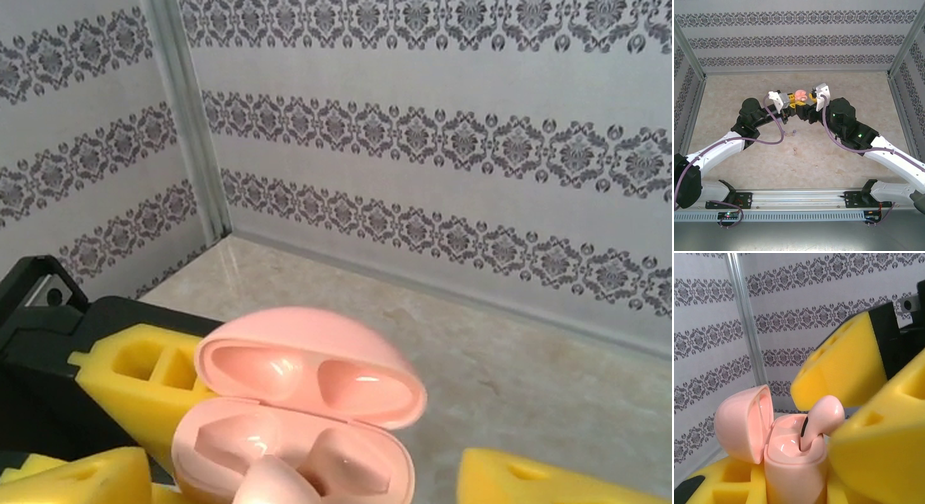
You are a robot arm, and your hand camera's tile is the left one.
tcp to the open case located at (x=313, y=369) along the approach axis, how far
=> 0.014 meters in the pointing direction.
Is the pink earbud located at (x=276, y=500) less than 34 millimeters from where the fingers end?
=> Yep.
